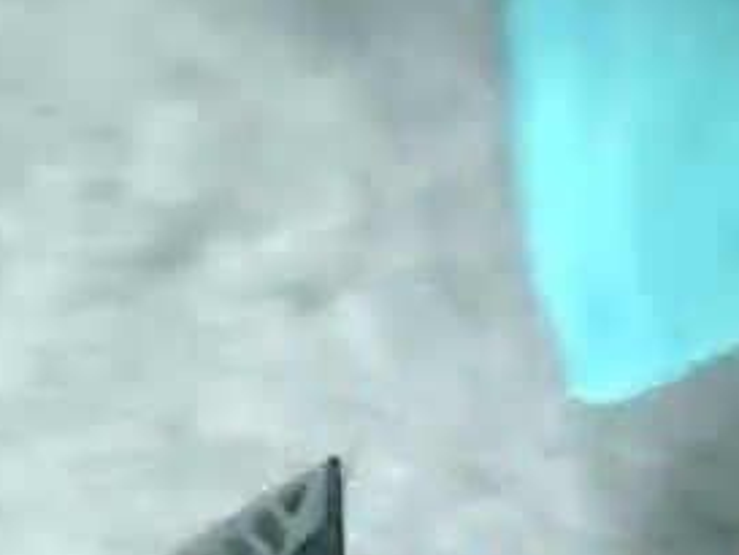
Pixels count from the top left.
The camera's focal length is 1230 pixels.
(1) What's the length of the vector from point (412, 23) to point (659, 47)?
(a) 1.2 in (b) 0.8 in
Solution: a
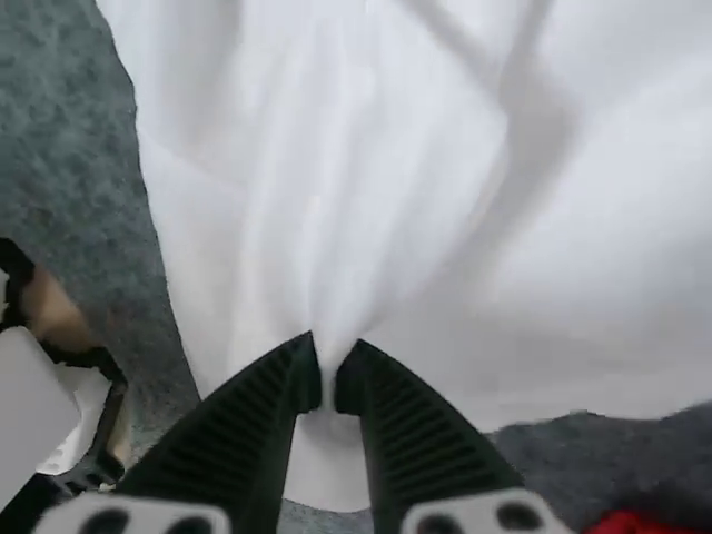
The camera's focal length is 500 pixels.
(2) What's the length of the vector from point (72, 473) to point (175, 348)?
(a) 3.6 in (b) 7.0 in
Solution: a
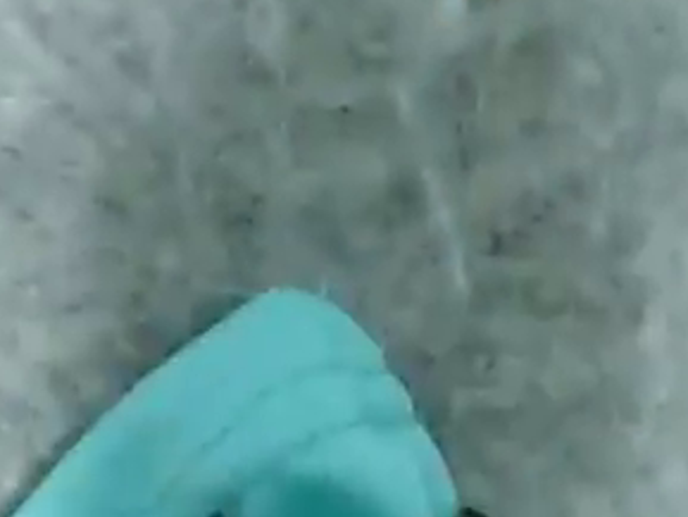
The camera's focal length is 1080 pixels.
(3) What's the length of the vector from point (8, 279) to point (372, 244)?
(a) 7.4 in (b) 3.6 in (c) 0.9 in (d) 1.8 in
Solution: d
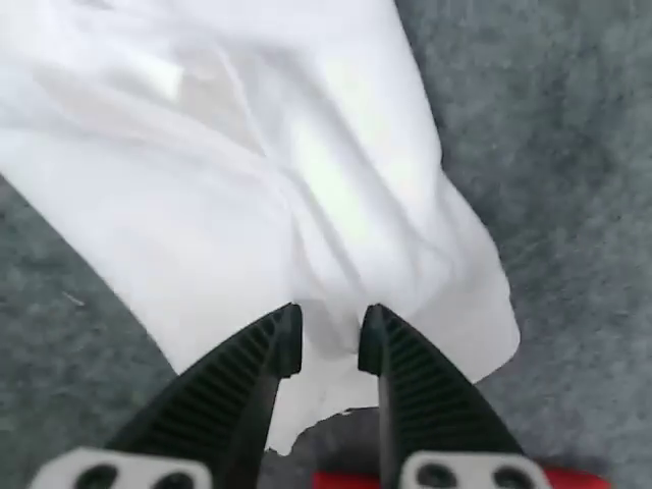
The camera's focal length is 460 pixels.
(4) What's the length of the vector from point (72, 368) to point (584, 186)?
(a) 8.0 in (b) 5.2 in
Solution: a
